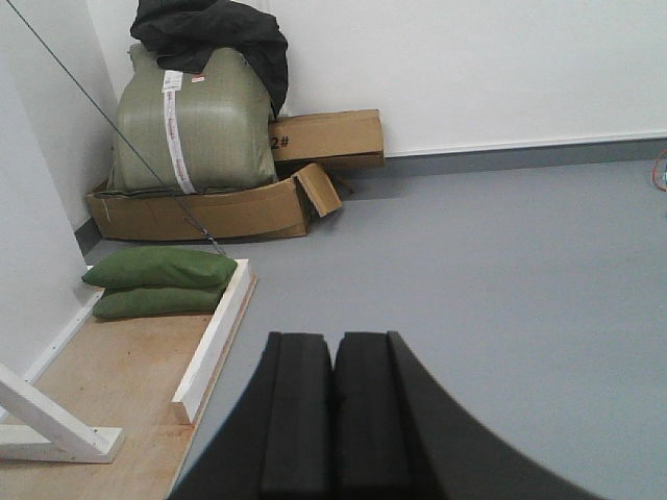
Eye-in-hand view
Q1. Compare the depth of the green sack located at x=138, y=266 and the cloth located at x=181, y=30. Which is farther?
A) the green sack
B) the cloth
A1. B)

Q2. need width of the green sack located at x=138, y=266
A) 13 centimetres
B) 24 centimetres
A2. A)

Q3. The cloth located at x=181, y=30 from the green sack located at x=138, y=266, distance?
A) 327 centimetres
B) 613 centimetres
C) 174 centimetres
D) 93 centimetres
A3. D)

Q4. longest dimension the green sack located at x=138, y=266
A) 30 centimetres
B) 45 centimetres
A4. B)

